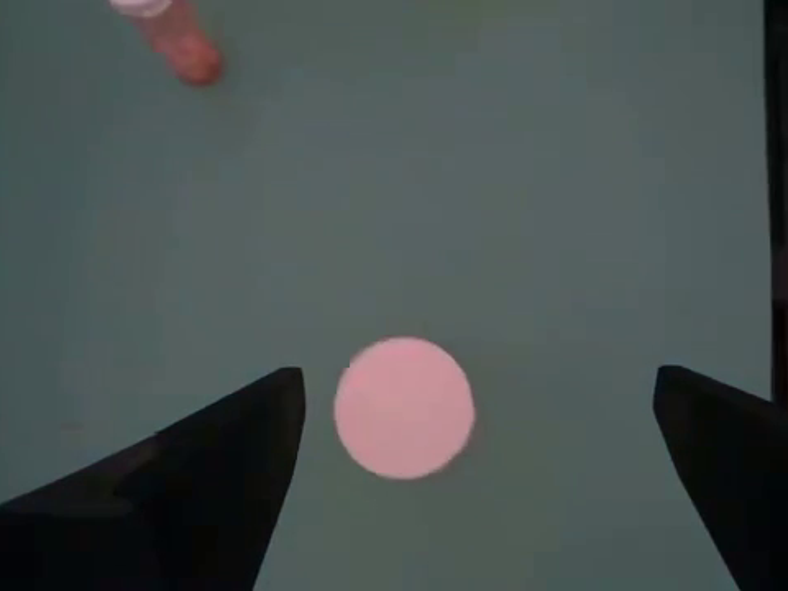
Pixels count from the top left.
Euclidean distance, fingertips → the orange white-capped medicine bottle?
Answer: 20.6 centimeters
